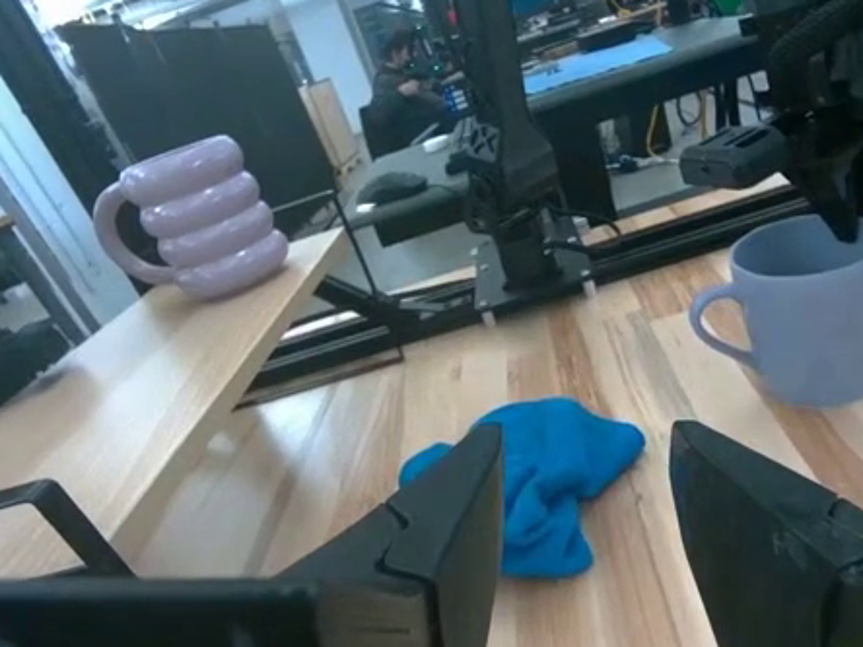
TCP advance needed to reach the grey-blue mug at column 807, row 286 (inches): 9.6
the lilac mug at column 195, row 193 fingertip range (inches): 17.0
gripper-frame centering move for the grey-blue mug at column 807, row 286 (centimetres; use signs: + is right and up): [14.7, -4.3]
